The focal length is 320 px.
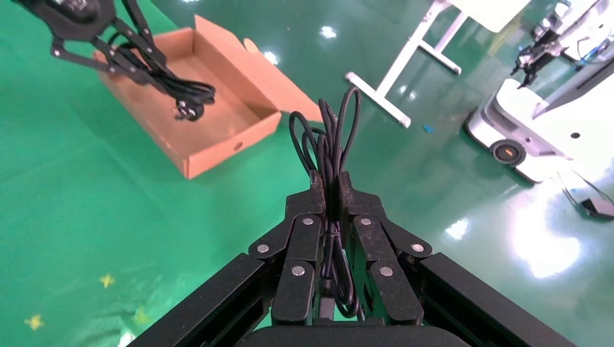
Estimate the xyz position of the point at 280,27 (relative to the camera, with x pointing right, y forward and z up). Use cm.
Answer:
(-18.5, 203.9, 96.9)

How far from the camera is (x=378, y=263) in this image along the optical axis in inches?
3.55

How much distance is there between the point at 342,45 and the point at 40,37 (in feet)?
6.257

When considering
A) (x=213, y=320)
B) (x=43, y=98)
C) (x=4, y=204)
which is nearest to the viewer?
(x=213, y=320)

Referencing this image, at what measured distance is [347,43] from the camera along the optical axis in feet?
7.257

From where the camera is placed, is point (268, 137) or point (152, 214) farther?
point (268, 137)

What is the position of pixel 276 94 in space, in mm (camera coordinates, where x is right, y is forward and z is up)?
(-69, 666, 175)

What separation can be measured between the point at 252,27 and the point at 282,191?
1737 millimetres

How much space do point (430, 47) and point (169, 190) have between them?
7.006ft

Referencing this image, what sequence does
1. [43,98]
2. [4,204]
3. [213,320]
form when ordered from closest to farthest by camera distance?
[213,320] < [4,204] < [43,98]

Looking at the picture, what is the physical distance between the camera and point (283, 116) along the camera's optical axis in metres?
0.624

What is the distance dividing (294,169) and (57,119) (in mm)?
359

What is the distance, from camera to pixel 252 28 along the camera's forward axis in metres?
1.938

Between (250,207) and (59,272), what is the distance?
23.8 cm

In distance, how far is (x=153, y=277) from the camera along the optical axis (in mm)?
379

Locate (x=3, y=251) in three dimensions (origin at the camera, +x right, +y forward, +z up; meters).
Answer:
(-0.335, 0.343, -0.082)

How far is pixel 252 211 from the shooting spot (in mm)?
476

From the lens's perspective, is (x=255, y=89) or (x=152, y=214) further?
(x=255, y=89)

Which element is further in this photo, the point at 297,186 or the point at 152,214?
the point at 297,186

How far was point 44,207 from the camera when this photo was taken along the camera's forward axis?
1.255ft

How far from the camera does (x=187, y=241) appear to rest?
0.417 m

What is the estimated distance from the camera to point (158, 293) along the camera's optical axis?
37.1cm

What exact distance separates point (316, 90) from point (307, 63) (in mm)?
217
